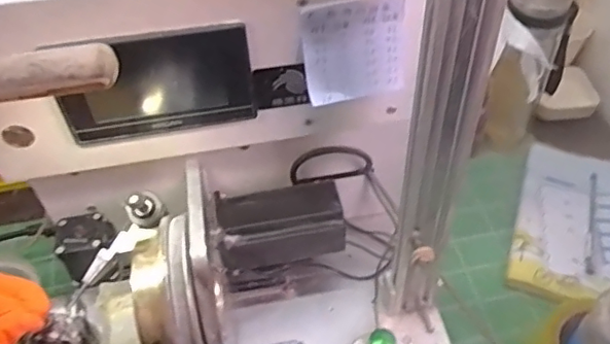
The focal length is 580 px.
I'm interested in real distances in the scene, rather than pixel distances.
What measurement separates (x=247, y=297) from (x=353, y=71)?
26.6 cm

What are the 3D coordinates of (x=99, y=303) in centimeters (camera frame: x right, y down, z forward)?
(-19.5, 12.5, 56.4)

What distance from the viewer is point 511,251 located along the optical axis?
2.030 ft

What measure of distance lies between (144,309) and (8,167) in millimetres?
165

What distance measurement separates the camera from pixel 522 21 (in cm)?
58.9

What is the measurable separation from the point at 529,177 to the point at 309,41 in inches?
15.23

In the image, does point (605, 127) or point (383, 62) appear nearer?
point (383, 62)

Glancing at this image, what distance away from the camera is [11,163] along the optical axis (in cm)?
45.4

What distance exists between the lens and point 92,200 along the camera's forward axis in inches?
21.97

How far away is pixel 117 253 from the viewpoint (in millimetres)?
445

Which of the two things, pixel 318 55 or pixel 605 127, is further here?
pixel 605 127

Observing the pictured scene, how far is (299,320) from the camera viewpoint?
57.4 centimetres

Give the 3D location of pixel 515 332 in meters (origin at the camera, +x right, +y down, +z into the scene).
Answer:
(0.210, 0.158, 0.573)

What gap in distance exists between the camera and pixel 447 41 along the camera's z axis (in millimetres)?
328

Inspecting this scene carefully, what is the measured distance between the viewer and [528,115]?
70.6 cm

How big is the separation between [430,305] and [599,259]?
0.193 meters

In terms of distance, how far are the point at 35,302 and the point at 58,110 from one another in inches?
5.31

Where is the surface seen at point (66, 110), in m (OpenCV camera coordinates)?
(-0.166, -0.043, 0.413)

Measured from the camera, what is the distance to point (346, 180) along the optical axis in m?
0.613

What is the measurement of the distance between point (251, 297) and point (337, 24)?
298 mm
